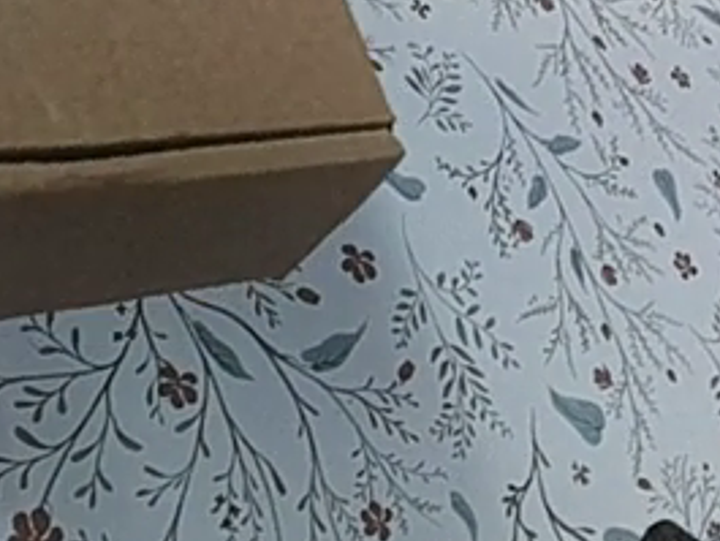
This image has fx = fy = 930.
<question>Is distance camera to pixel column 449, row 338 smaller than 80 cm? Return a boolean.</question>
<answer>true</answer>
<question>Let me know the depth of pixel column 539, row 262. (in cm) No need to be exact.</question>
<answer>The camera is 43 cm from pixel column 539, row 262.</answer>
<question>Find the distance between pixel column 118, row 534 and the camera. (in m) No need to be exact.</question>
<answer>Its depth is about 0.29 m.</answer>
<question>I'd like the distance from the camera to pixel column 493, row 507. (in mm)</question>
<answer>361 mm, roughly.</answer>
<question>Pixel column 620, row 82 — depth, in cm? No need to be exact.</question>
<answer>I'd say 52 cm.</answer>
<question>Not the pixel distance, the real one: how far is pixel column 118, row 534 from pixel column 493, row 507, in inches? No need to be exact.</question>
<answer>6 in</answer>
